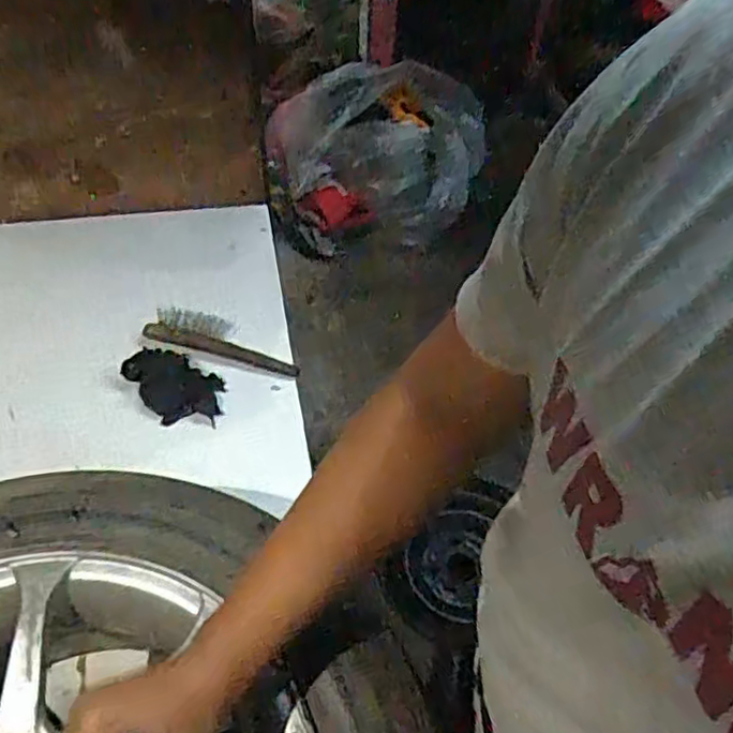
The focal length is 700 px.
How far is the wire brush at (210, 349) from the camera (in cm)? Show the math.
Edges: (145, 324), (294, 379)
Actual size across the line of sight ~ 20.7 cm
Apparent size = sqrt((294 - 145)**2 + (379 - 324)**2) = 159 px
Distance = focal length * actual size / apparent size = 700 * 20.7 / 159 = 91.1 cm
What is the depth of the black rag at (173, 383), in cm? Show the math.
Edges: (120, 365), (215, 426)
Actual size across the line of sight ~ 13.7 cm
Apparent size = sqrt((215 - 120)**2 + (426 - 365)**2) = 113 px
Distance = focal length * actual size / apparent size = 700 * 13.7 / 113 = 84.9 cm
